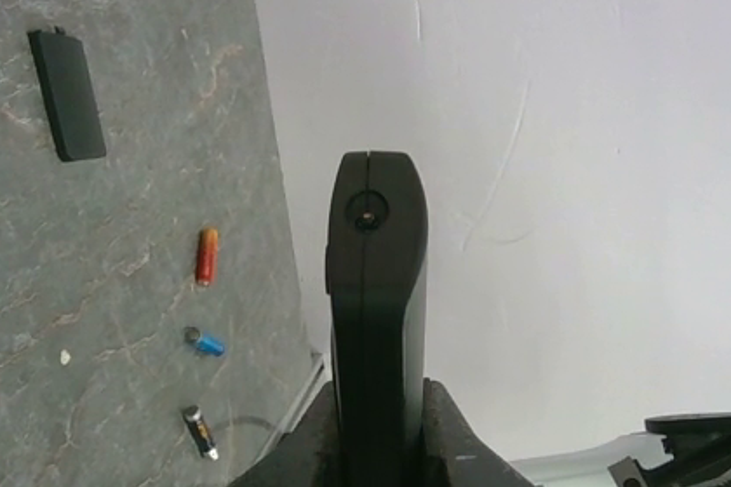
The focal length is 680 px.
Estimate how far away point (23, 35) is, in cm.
29.1
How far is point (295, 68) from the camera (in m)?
0.74
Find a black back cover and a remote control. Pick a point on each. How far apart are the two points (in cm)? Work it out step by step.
Black back cover: pixel (68, 93), depth ≈ 31.4 cm
Remote control: pixel (376, 291), depth ≈ 8.5 cm
Difference across the image ≈ 17.9 cm
Depth difference = 31.4 − 8.5 = 22.9 cm
Distance = √(difference across the image² + depth difference²) = √(17.9² + 22.9²) = 29.1 cm
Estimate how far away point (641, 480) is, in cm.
22.6
